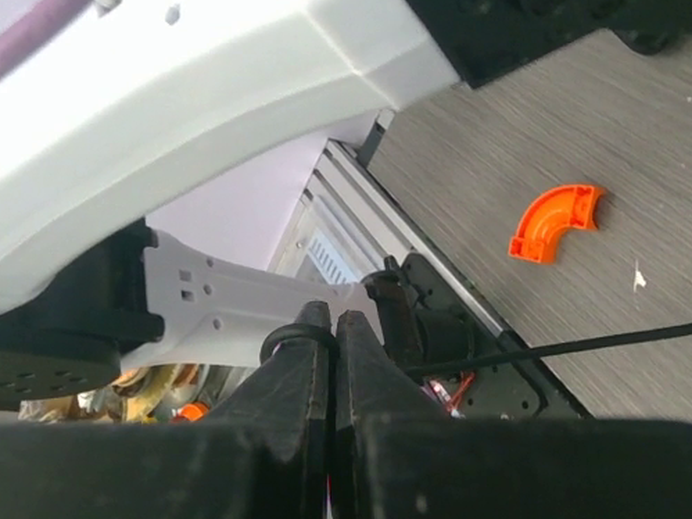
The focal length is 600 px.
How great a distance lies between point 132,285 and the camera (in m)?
0.282

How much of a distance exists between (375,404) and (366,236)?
0.581 meters

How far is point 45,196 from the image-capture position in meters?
0.159

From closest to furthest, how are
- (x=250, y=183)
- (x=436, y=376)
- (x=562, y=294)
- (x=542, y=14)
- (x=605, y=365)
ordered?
1. (x=542, y=14)
2. (x=605, y=365)
3. (x=562, y=294)
4. (x=436, y=376)
5. (x=250, y=183)

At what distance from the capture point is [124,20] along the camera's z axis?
13.1 cm

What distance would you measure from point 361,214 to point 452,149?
0.143 metres

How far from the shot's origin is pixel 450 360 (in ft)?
1.656

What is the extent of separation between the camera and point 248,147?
0.505ft

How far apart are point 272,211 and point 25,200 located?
2.007 feet

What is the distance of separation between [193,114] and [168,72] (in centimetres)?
1.4

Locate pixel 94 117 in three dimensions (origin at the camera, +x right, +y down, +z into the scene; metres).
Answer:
(-0.057, -0.033, 0.137)

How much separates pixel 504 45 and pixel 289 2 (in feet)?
0.153

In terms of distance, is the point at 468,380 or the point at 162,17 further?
the point at 468,380

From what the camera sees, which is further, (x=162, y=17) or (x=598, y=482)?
(x=162, y=17)

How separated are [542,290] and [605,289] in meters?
0.054

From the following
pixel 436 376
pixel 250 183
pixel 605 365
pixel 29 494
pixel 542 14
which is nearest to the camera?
pixel 29 494

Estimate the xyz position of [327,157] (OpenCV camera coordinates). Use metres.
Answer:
(-0.022, -0.125, 0.737)

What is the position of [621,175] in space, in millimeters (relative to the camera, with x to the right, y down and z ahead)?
(203, -62, 438)

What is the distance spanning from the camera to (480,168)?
54.7 centimetres

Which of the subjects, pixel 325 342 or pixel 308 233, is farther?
pixel 308 233

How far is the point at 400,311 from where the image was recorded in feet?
1.513

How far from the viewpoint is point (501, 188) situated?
0.526 m

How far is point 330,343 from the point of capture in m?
0.116
